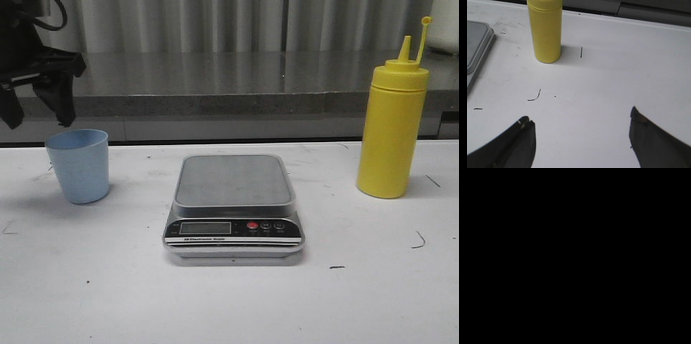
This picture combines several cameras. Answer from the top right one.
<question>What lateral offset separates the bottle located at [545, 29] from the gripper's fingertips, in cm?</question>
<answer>7 centimetres left</answer>
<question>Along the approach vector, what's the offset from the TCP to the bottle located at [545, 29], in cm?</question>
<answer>around 24 centimetres</answer>
